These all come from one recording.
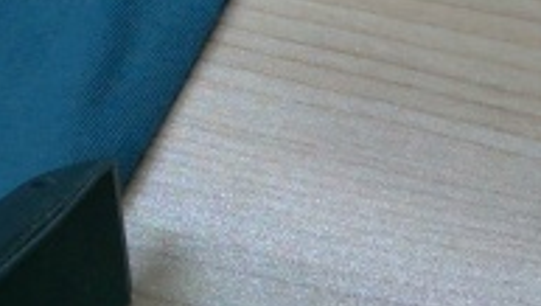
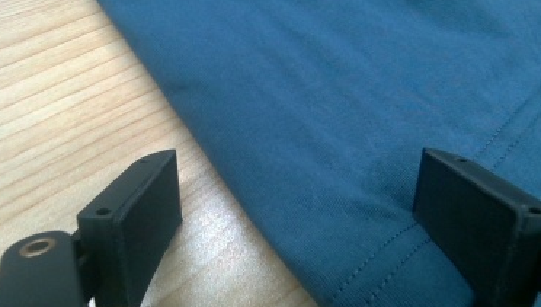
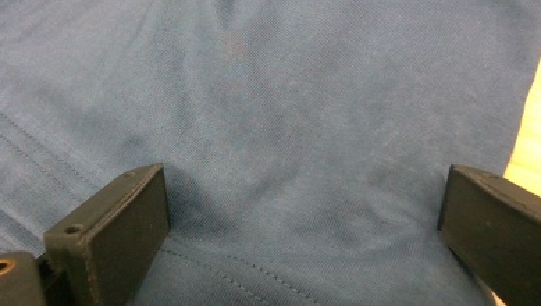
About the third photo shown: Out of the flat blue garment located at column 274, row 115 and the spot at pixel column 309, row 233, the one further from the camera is the flat blue garment located at column 274, row 115.
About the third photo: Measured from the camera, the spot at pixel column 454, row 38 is 12.6cm away.
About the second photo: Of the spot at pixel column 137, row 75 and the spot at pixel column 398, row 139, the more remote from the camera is the spot at pixel column 137, row 75.
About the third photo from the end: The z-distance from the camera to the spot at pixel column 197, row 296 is 10.2cm.
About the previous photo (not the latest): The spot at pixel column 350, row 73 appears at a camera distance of 12.6cm.
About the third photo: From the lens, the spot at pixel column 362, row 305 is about 8.0cm away.
